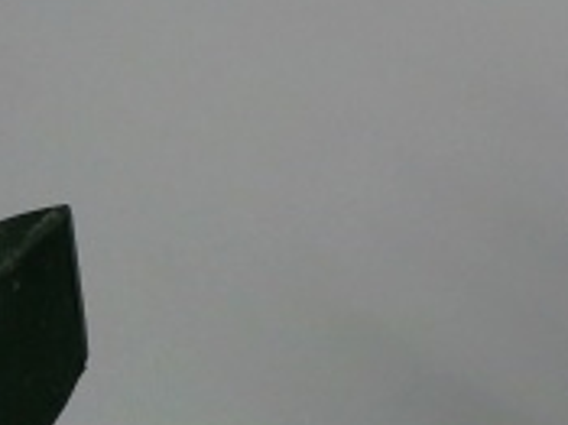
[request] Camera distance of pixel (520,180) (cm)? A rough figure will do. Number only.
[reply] 26
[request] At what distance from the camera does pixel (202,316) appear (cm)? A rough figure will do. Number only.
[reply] 23
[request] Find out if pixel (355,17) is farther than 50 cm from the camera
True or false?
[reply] false
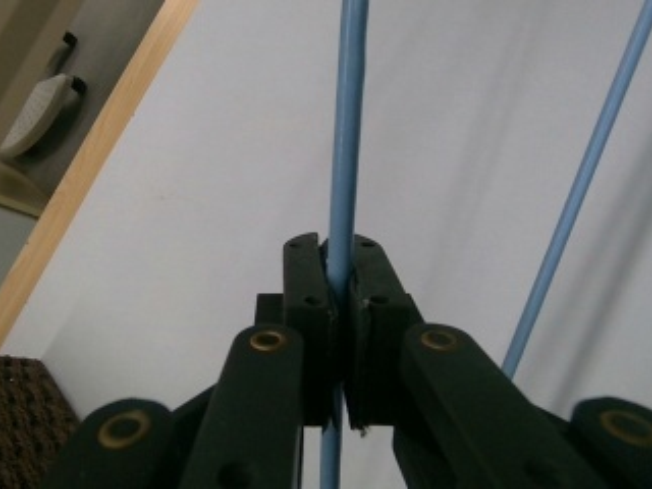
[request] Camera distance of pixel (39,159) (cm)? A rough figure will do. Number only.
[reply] 164
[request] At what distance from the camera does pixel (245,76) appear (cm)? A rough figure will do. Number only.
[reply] 33
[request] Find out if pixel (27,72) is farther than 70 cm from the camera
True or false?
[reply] true
